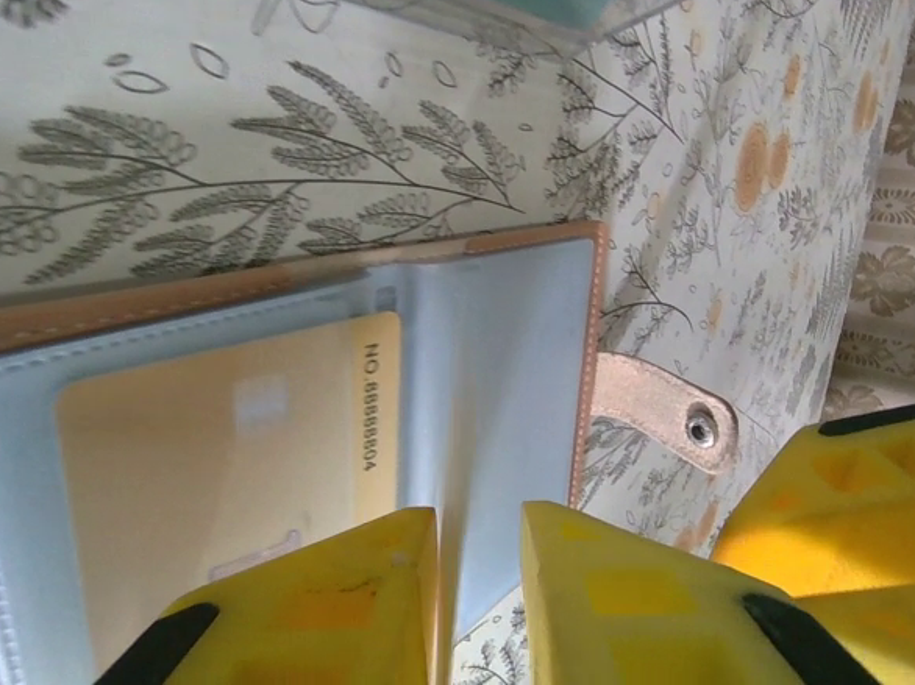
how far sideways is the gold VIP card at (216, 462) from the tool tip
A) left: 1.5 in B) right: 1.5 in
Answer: A
